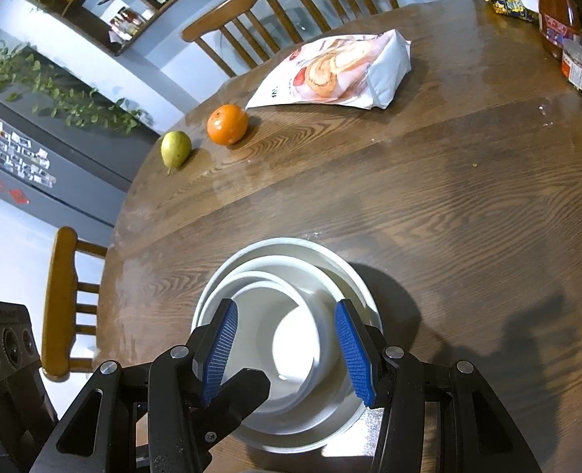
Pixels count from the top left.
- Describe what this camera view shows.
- A black gripper with blue finger pads reaches toward a stack of pale bowls on a dark wooden table. An orange, a yellow-green fruit and a printed plastic food bag sit farther back on the table. Wooden chairs stand around it, and some green leaves are visible at the upper left.
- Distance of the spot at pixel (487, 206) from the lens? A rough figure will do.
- 14 centimeters
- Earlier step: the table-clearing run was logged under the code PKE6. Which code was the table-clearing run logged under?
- The run was logged under the code PKE6.
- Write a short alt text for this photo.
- A gripper with blue finger pads is poised over nested pale bowls on a wooden table.
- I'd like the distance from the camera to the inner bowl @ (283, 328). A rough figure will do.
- 16 centimeters
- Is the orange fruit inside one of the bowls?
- No, it's on the table.
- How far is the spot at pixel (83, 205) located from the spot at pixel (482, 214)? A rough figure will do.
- 154 centimeters
